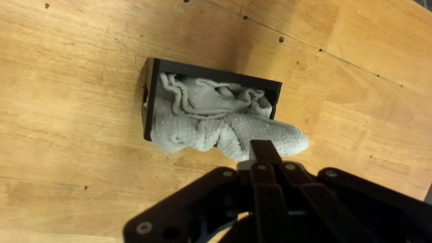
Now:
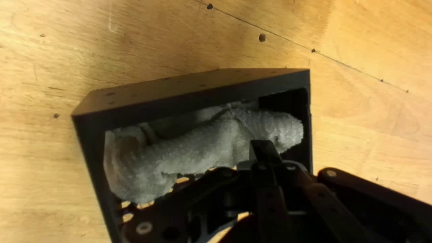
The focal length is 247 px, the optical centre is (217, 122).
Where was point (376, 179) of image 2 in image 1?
[370, 157]
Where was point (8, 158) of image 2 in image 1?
[116, 111]
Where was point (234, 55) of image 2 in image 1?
[260, 51]
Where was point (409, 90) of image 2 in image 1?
[403, 85]
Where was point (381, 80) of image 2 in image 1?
[377, 75]
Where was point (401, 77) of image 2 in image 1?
[396, 74]
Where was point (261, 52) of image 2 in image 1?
[280, 50]
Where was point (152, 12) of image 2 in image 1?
[207, 21]
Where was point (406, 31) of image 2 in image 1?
[401, 36]
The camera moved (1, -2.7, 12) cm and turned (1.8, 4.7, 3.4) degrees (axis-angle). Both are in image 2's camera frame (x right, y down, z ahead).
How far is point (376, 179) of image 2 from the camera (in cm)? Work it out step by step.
Match in image 1: (370, 157)
Lens distortion: small
Without the rotation = (370, 157) rotated by (-1.8, -4.7, -3.4) degrees = (346, 155)
Disparity in x = 346 − 376 = -30 px
Pixels from centre = 346 − 217 = 129 px
Depth = (focal length × move right − pixels from centre × move ahead) / disparity = (247 × 1 − 129 × 12) / (-30) = (247 − 1548) / (-30) = -1301 / (-30) = 43.4 cm
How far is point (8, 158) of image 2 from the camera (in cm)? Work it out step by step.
Match in image 1: (116, 111)
Lens distortion: small
Without the rotation = (116, 111) rotated by (-1.8, -4.7, -3.4) degrees = (91, 125)
Disparity in x = 91 − 8 = 83 px
Pixels from centre = 91 − 217 = -126 px
Depth = (focal length × move right − pixels from centre × move ahead) / disparity = (247 × 1 − (-126) × 12) / 83 = (247 − (-1512)) / 83 = 1759 / 83 = 21.2 cm
